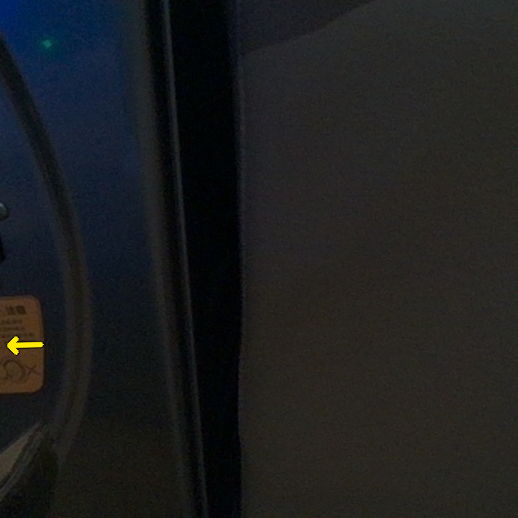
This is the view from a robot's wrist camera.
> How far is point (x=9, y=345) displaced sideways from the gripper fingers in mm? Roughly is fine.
117 millimetres to the left
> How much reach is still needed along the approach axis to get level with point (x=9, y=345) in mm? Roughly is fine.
about 159 millimetres
